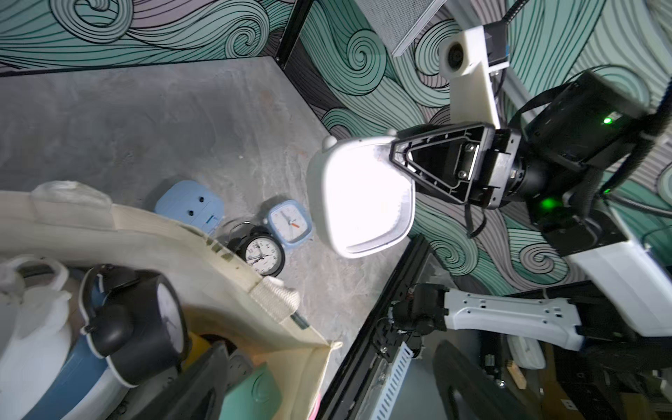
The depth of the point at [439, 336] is 65 cm.
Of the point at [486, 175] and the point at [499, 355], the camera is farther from the point at [499, 355].
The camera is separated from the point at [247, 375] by 23 cm.
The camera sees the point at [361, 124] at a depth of 76 cm.
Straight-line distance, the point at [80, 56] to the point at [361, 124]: 65 cm.
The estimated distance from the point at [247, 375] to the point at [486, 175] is 28 cm.
